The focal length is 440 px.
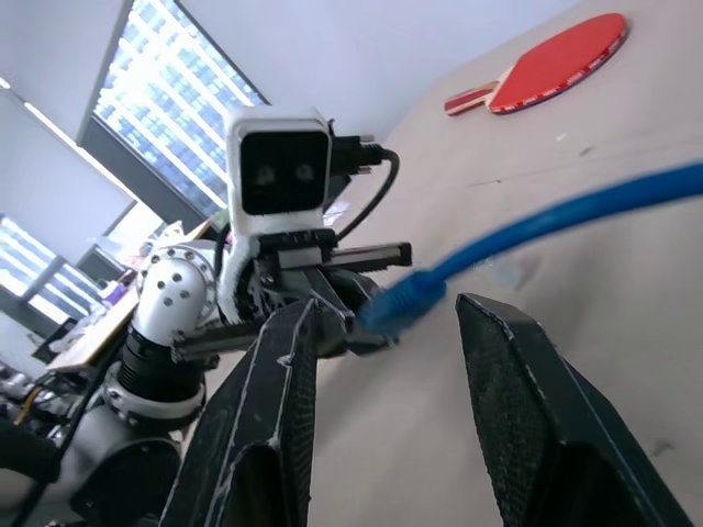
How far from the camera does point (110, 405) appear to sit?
0.295 metres

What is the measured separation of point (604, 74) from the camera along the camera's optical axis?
406 mm

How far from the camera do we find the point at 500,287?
0.969ft

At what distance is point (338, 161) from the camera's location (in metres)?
0.217

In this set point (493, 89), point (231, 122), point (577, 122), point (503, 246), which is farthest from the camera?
point (493, 89)

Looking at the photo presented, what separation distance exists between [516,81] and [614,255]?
34.4 cm

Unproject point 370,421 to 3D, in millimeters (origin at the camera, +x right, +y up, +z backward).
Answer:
(17, -107, -294)

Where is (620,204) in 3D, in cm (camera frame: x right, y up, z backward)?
(5.2, 1.1, -8.2)

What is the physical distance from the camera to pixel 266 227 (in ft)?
0.687

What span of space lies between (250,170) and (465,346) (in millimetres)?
134

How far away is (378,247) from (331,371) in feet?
0.601

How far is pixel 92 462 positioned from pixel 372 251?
0.224 m

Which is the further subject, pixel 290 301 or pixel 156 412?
pixel 156 412

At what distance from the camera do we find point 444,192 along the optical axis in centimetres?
46.5

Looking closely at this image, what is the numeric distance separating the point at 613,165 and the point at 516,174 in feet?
0.301

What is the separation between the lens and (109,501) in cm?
27.6

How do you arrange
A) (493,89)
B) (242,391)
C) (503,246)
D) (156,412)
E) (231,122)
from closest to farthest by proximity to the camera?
1. (242,391)
2. (503,246)
3. (231,122)
4. (156,412)
5. (493,89)

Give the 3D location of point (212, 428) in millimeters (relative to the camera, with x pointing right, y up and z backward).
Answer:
(-19, -24, -61)

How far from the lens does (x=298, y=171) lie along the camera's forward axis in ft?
0.671

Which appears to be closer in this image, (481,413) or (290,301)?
(481,413)

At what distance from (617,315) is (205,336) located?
20.3 cm

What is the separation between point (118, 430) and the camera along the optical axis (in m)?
0.286

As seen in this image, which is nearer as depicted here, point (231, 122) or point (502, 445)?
point (502, 445)
